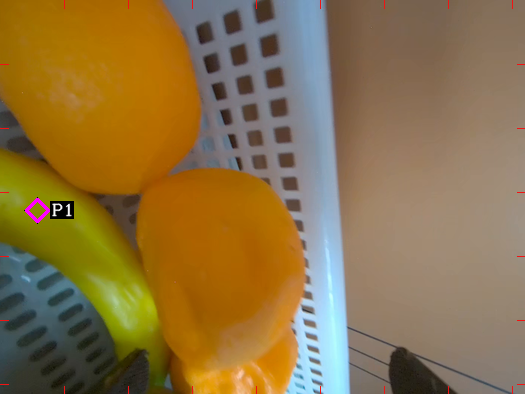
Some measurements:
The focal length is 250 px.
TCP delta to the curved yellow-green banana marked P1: 3 inches left, then 2 inches up, then 1 inch forward
